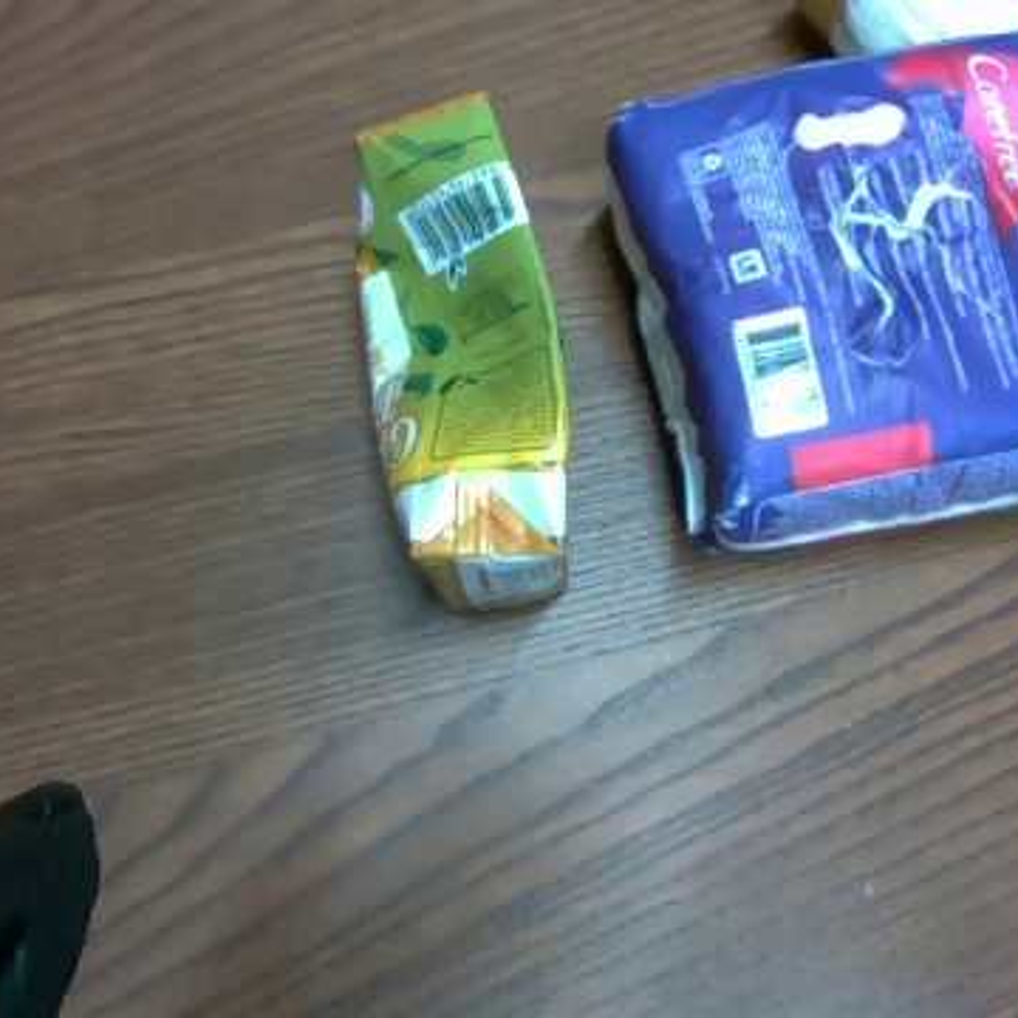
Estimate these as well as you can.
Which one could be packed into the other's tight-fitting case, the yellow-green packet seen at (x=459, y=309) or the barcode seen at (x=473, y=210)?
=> the barcode
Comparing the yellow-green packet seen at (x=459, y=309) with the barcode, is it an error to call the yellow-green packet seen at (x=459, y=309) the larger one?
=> no
